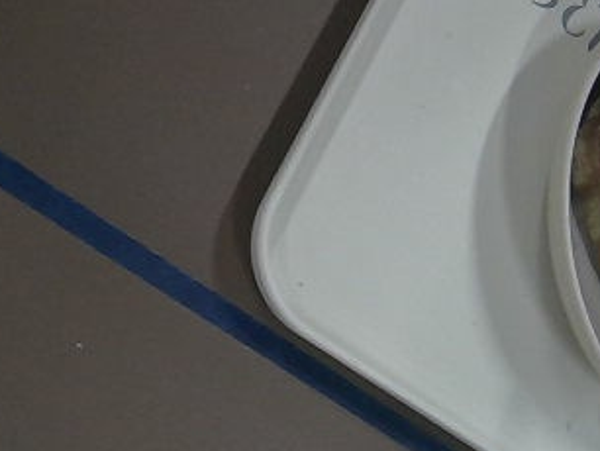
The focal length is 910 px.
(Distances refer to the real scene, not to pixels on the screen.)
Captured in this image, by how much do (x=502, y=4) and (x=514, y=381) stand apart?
160 millimetres

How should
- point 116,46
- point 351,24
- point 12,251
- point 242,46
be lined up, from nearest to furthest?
point 12,251
point 116,46
point 242,46
point 351,24

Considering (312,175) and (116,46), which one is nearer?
(116,46)

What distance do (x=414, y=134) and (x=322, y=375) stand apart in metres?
0.10

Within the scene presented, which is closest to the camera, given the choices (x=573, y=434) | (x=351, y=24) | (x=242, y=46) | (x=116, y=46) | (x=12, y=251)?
(x=12, y=251)

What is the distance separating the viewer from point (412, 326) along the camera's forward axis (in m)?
0.36

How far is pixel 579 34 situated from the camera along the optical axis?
41.7cm

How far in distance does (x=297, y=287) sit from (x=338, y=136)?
61 millimetres

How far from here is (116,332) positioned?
30.4 centimetres

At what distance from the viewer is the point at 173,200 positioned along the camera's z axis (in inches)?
12.52

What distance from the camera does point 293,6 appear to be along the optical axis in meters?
0.35

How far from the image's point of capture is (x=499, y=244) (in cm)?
38.6

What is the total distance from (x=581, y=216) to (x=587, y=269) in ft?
0.08

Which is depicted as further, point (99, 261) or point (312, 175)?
point (312, 175)

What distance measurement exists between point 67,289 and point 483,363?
0.17 m

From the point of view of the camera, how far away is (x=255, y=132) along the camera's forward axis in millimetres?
336

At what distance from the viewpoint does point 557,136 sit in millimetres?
406

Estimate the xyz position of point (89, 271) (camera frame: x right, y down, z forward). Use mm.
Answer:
(-71, 15, 302)

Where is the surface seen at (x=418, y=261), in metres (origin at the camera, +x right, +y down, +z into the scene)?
(0.047, 0.015, 0.365)

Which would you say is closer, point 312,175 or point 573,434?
point 312,175

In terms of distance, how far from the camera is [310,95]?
0.35m

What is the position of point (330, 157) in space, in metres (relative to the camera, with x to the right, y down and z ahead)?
(0.011, -0.026, 0.348)

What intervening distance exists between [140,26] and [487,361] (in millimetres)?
192
